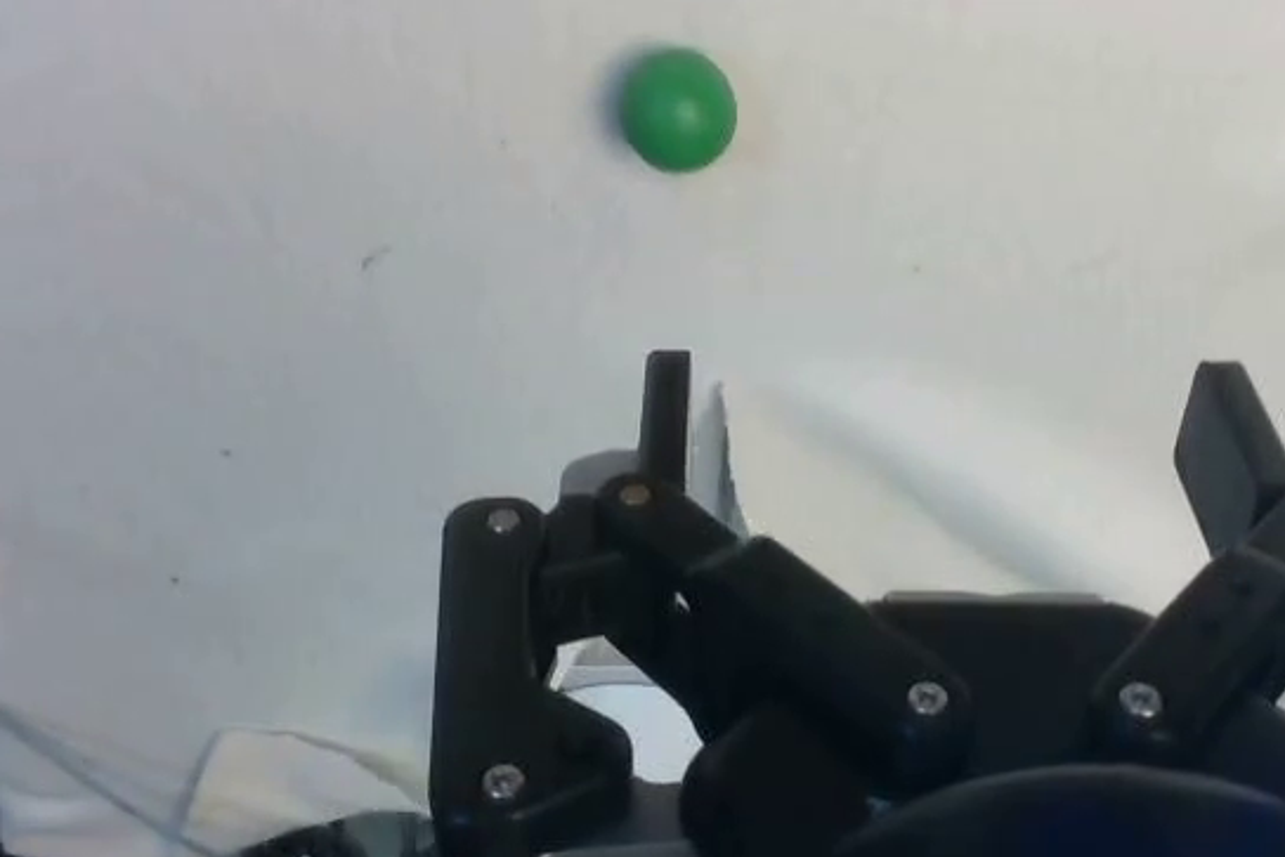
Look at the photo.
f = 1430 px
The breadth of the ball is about 4.2 centimetres.
